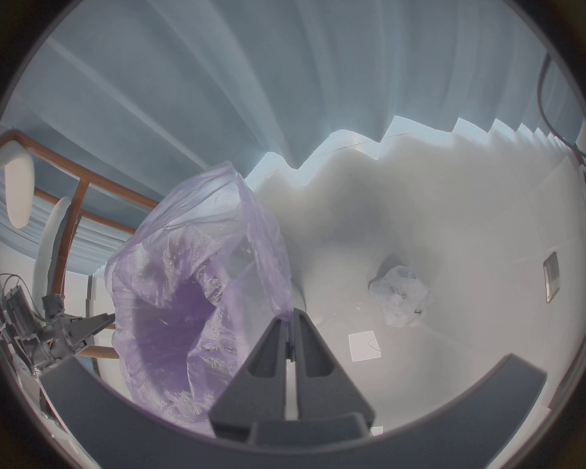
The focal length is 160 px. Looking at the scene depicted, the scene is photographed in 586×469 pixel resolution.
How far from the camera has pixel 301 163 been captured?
389 millimetres

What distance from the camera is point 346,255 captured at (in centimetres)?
32.0

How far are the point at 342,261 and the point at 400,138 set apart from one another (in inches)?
15.06

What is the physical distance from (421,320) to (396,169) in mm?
342

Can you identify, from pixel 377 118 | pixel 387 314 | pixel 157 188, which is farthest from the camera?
pixel 157 188

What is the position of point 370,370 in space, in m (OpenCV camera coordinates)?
(0.162, 0.277, 0.242)

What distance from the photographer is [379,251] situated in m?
0.297

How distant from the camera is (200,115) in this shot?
0.874 ft

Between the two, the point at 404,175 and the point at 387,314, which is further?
the point at 404,175

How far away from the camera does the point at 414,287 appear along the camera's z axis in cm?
18.5

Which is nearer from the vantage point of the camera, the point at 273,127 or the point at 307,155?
the point at 273,127

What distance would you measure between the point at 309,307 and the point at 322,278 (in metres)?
0.068

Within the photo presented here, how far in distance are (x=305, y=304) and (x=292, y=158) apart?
34.2cm

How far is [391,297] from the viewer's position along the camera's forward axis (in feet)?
0.742

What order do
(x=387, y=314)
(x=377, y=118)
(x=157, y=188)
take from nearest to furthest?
1. (x=387, y=314)
2. (x=377, y=118)
3. (x=157, y=188)

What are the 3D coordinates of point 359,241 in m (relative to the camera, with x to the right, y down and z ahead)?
(0.142, 0.013, 0.318)

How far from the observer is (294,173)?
16.65 inches

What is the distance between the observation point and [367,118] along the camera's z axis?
304mm

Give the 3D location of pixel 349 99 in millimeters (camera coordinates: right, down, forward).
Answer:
(131, -309, 278)

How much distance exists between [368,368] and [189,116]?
648 mm

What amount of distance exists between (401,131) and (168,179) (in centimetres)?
70.3

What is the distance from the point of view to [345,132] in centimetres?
38.7

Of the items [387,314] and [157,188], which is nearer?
[387,314]
